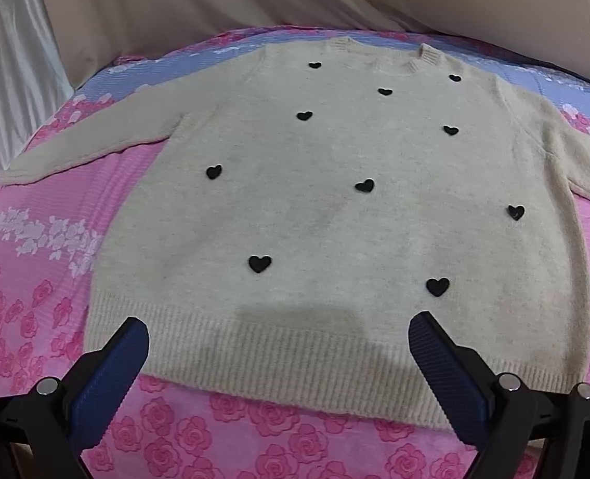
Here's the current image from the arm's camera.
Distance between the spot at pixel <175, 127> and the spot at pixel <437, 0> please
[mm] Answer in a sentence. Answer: Measured point to point, the spot at pixel <175, 127> and the spot at pixel <437, 0> are 498 millimeters apart.
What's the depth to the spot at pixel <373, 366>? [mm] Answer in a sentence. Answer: From the lens, the spot at pixel <373, 366> is about 217 millimeters away.
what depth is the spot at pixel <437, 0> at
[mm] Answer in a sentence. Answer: The spot at pixel <437, 0> appears at a camera distance of 405 millimeters.
